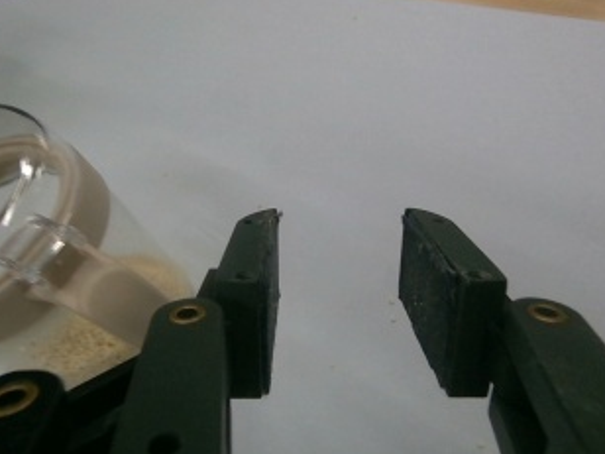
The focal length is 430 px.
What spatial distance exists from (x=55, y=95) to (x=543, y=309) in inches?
15.69

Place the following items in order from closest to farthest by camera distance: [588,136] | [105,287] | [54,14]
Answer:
[105,287] → [588,136] → [54,14]

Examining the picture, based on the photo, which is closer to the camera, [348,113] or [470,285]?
[470,285]

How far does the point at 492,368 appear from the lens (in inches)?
2.88

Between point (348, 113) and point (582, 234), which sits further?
point (348, 113)

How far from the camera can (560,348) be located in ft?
0.197

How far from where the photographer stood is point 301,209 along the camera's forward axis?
0.761ft

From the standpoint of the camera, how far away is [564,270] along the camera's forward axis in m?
0.181

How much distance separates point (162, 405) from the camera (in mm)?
52

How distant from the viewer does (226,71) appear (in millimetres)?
323

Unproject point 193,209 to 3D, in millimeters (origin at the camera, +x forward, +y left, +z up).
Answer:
(249, 63, 10)

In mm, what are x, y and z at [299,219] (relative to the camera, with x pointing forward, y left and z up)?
(228, 2, 4)

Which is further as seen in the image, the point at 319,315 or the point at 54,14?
the point at 54,14

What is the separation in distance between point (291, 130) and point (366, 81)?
62 millimetres

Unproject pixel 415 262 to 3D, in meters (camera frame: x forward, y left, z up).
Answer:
(0.091, -0.024, -0.008)

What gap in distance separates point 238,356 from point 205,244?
161 mm

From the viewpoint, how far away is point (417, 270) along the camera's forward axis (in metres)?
0.090

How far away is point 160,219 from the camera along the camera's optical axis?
25.0 cm

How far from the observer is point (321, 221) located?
0.224 metres

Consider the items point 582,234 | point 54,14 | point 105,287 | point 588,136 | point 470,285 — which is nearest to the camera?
point 470,285

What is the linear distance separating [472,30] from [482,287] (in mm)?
274

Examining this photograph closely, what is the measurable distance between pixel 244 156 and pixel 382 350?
14.6 cm

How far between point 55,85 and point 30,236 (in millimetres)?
305
